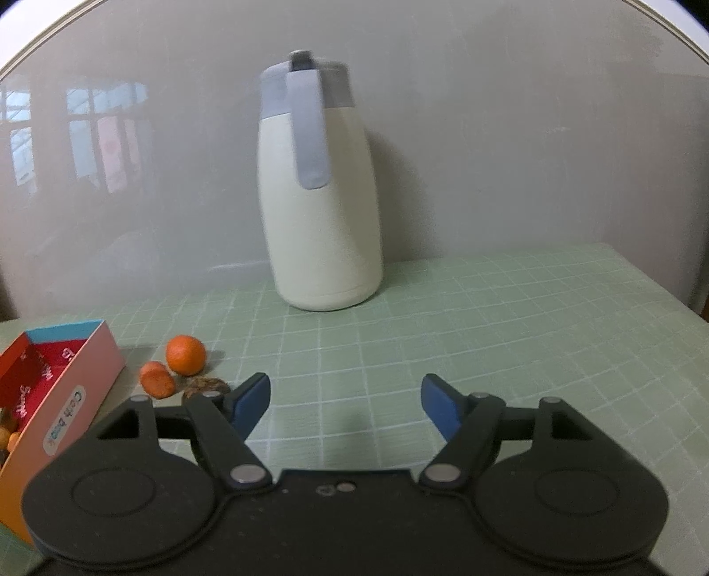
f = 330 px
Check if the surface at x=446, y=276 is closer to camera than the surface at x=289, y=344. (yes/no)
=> No.
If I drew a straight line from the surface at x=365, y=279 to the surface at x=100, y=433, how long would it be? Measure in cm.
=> 30.9
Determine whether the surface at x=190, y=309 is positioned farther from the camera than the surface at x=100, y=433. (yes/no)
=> Yes.
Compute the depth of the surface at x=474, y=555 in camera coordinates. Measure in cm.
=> 3.6
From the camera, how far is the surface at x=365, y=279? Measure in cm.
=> 35.4
